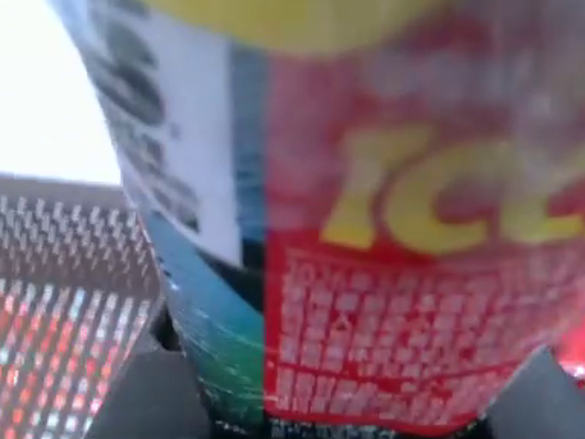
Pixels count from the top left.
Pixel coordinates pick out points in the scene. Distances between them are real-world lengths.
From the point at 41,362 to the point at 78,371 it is 2.5 cm.
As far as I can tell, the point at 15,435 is 28.0 cm from the camera.
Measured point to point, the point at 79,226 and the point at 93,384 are 9.6 cm apart.
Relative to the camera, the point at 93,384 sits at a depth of 29.3 cm.
